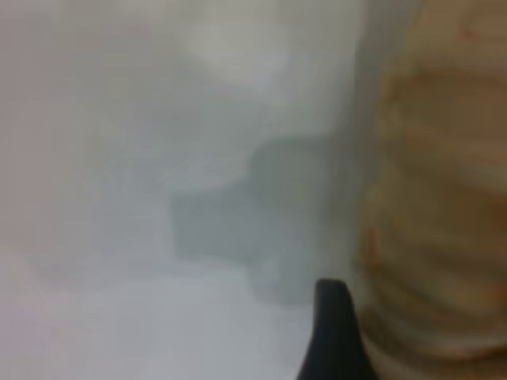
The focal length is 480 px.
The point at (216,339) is 0.0 centimeters above the table.
